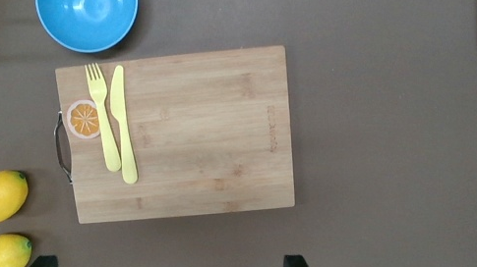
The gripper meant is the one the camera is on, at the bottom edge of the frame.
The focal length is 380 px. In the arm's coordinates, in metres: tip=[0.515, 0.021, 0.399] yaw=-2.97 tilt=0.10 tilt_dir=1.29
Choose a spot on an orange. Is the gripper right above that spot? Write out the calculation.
Orange: at (82, 120)
Going straight down, the gripper lands at: (201, 114)
Offset right in the image ≈ -0.171 m
Offset up in the image ≈ -0.005 m
Image right, in the arm's axes = (cos(yaw), sin(yaw)) = (cos(-2.97), sin(-2.97)) = (-0.985, -0.171)
Image up, in the arm's axes = (-sin(yaw), cos(yaw)) = (0.171, -0.985)
Move = offset right × image right + offset up × image up = -0.171 × (-0.985, -0.171) + (-0.005) × (0.171, -0.985) = (0.168, 0.034) m
New position = tip + move = (0.515, 0.021) + (0.168, 0.034) = (0.683, 0.055) m
Length of the move = √(0.168² + 0.034²) = 0.171 m
Lined up (within 0.02 m)? 0.171 ≥ 0.02, so no
